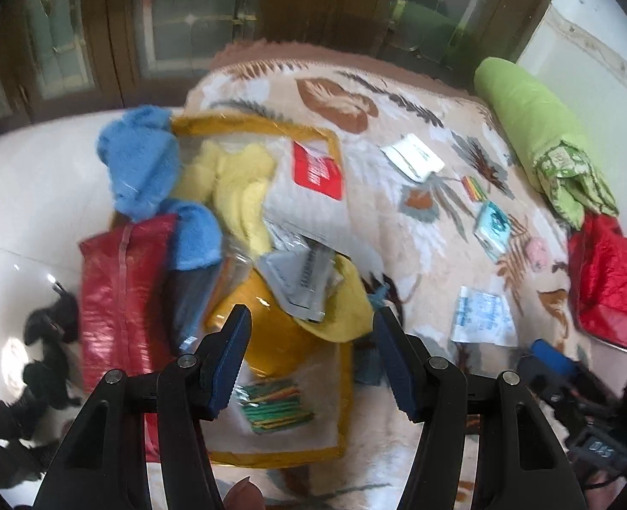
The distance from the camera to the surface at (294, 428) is 6.4 inches.
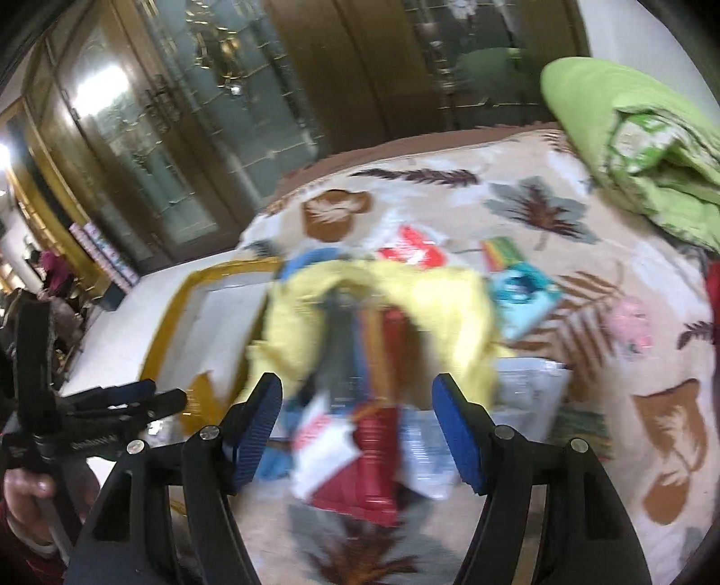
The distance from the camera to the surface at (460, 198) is 13.1 inches.
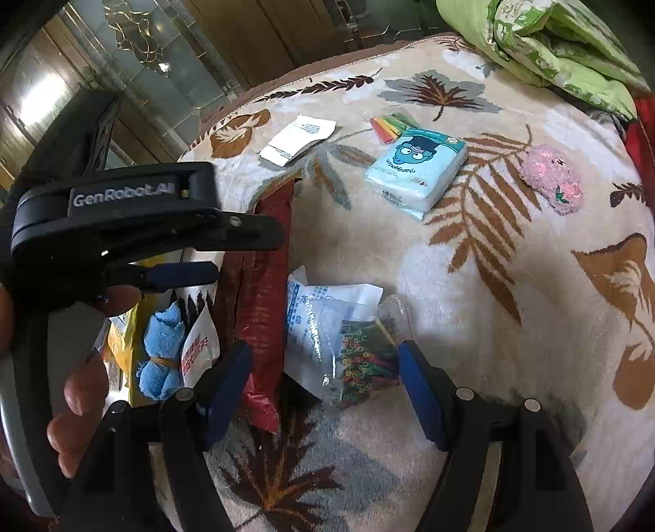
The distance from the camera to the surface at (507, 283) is 4.8 inches.
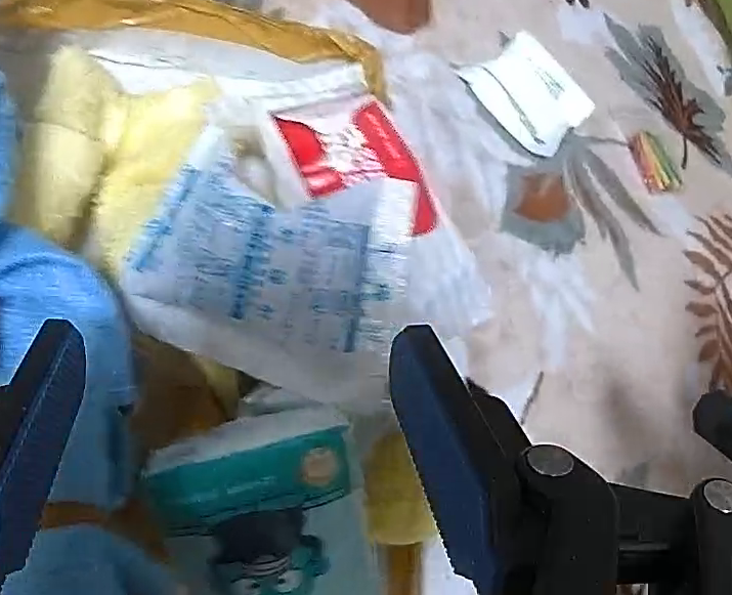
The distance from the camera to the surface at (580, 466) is 3.4 inches.
